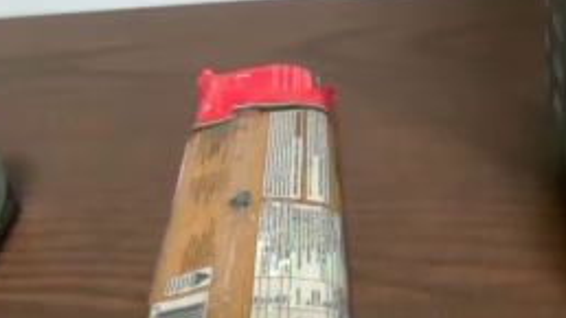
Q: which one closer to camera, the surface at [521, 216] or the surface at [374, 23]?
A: The surface at [521, 216] is nearer.
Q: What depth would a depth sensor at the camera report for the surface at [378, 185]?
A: That's 39.7 centimeters.
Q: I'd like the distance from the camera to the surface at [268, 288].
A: Its depth is about 29.6 centimeters.
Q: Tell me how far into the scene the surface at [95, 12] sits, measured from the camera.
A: Around 64.4 centimeters.
